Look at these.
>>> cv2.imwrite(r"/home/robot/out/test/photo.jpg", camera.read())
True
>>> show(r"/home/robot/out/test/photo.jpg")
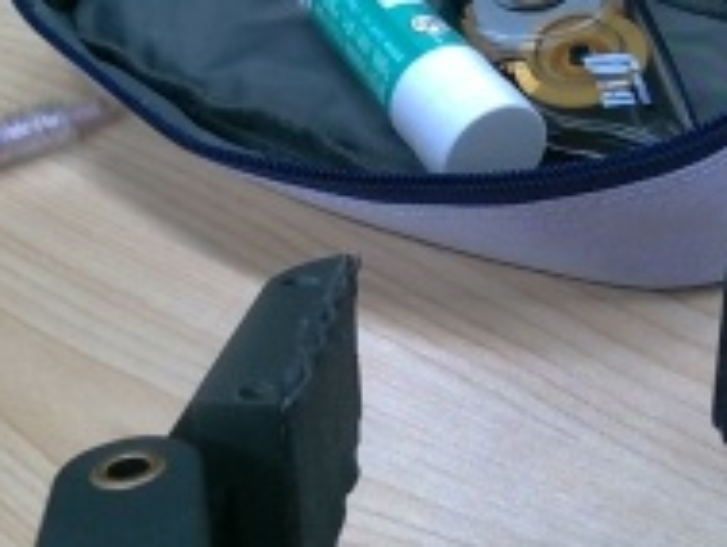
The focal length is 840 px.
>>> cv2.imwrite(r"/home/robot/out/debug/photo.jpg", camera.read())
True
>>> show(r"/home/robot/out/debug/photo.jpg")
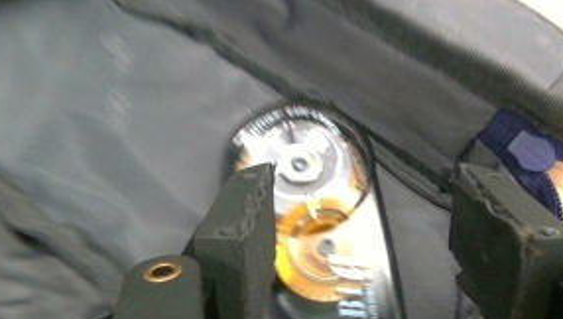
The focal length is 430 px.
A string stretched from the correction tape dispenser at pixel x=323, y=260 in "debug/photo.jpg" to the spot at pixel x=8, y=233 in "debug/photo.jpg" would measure 0.09 metres.
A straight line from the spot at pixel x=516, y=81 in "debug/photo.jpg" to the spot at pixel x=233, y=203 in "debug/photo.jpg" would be 0.08 metres long.
